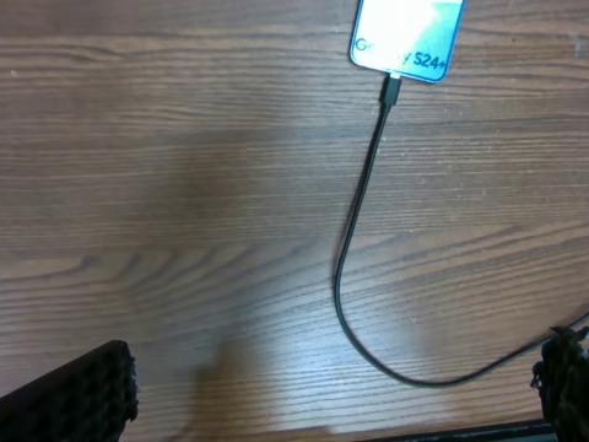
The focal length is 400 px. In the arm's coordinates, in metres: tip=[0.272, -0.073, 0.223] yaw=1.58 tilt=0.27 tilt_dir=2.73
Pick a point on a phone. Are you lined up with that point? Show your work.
Phone: pixel (405, 32)
Going straight down, the gripper lands at: (292, 201)
Error right in the image ~ 0.083 m
Error up in the image ~ 0.128 m
Image right, in the arm's axes = (cos(yaw), sin(yaw)) = (cos(1.58), sin(1.58)) = (-0.009, 1.000)
Image up, in the arm's axes = (-sin(yaw), cos(yaw)) = (-1.000, -0.009)
Move = error right * image right + error up * image up = 0.083 * (-0.009, 1.000) + 0.128 * (-1.000, -0.009) = (-0.129, 0.082) m
Target = tip + move = (0.272, -0.073) + (-0.129, 0.082) = (0.143, 0.009) m
Distance to move = sqrt((-0.129)**2 + 0.082**2) = 0.153 m
Lined up (within 0.02 m)? 0.153 >= 0.02, so no
